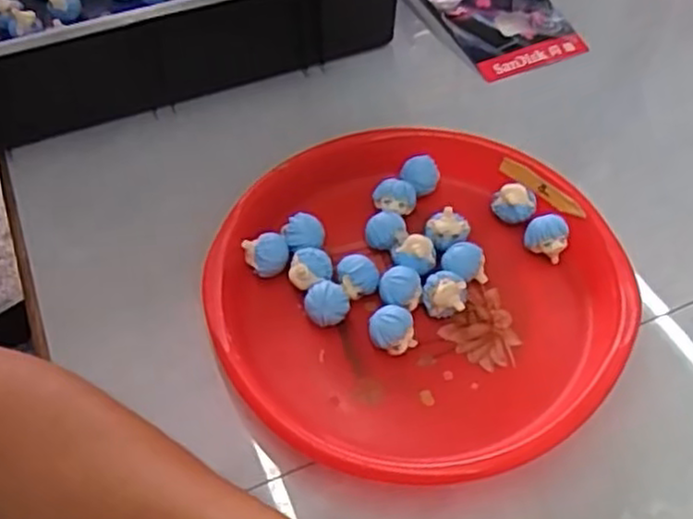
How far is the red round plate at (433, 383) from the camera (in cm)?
46.7
